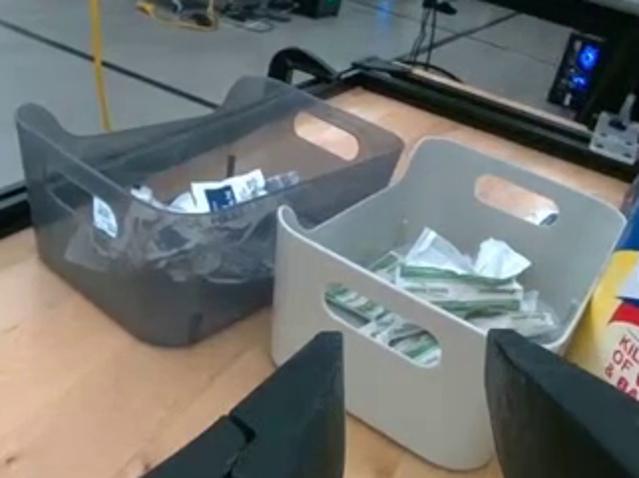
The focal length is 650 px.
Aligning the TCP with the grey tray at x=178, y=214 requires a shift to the left.
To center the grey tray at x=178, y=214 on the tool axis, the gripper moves 3.4 inches left and 1.1 inches down.
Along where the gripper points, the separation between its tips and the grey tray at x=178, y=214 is 6.6 inches.
